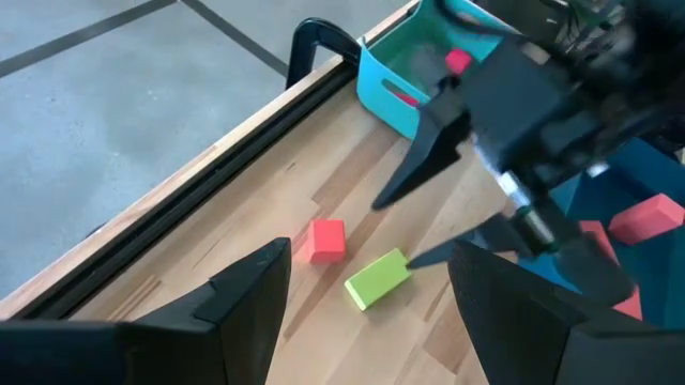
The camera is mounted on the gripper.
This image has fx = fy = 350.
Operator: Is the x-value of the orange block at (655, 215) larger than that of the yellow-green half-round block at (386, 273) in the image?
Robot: yes
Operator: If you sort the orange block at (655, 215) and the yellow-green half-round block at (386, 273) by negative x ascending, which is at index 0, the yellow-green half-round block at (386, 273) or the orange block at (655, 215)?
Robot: the orange block
